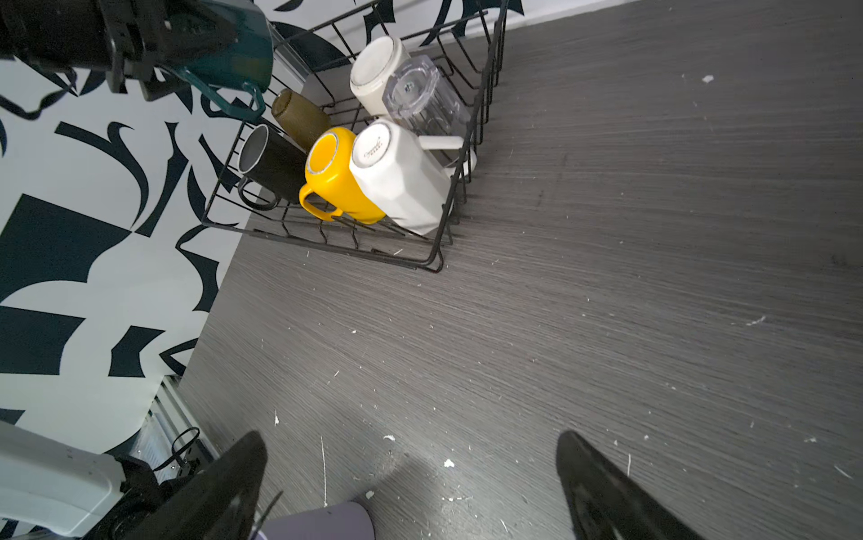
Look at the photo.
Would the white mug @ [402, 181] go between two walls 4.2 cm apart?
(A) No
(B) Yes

A

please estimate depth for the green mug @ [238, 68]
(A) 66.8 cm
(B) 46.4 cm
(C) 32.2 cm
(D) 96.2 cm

C

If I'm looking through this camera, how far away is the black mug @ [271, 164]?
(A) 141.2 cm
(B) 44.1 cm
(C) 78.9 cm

B

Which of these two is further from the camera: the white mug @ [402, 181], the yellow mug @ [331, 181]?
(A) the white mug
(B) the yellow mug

B

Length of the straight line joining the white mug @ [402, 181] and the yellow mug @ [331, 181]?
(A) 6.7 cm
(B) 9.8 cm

B

